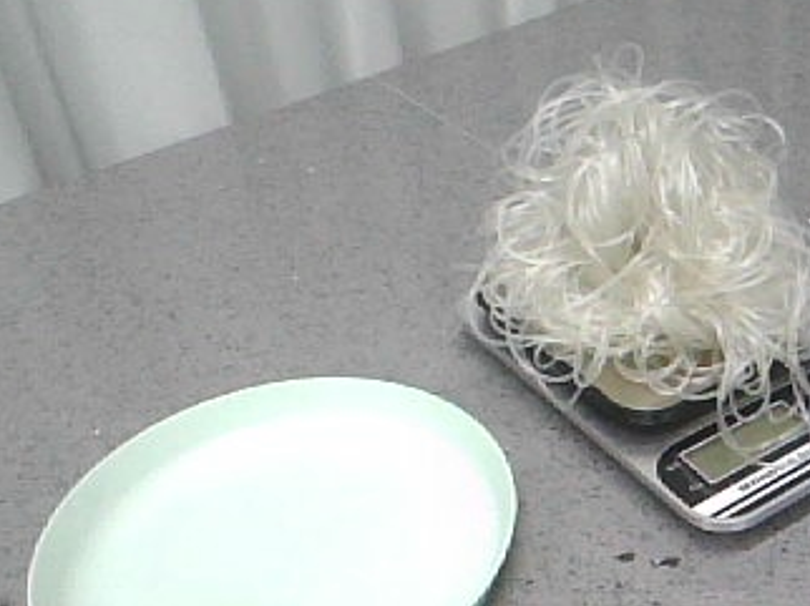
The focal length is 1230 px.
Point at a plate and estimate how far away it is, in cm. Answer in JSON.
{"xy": [338, 506], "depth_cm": 49.9}
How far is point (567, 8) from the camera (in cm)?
91.5
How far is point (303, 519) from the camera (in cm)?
49.6
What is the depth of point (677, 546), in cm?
47.6
